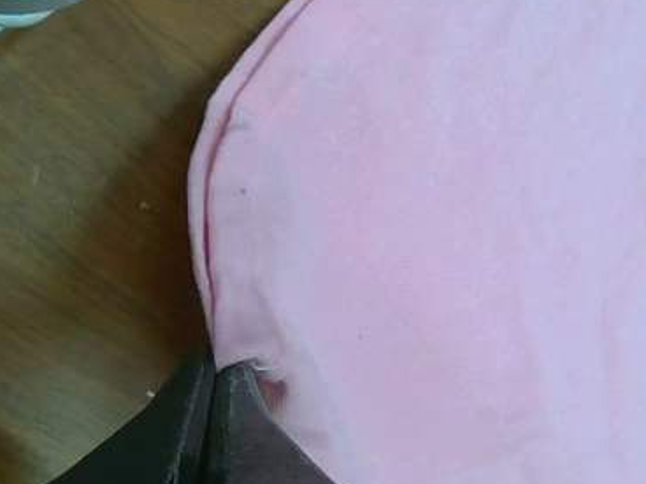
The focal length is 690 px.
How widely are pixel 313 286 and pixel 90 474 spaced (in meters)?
0.17

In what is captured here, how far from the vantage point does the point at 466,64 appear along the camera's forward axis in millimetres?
284

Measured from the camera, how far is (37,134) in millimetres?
204

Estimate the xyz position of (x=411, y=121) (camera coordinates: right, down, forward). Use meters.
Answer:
(0.034, -0.046, 0.271)

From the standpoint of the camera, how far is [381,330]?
267 millimetres

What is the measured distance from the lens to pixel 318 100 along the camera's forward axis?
0.25 metres

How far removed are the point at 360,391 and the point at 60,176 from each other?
0.14 metres

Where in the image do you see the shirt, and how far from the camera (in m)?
(402, 151), 0.270 m

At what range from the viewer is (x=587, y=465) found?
0.33 meters

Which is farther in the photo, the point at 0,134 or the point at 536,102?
the point at 536,102

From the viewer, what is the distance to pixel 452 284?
11.17 inches

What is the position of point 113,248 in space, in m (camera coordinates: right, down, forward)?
(-0.068, 0.002, 0.217)

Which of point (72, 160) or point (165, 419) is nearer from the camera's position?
point (165, 419)

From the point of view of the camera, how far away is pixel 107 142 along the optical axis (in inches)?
8.46

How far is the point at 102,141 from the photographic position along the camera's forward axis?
0.703 feet

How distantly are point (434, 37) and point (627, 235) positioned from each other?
13.9cm

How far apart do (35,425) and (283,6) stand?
0.17 meters

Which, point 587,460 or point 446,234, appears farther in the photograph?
point 587,460

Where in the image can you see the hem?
(236, 355)
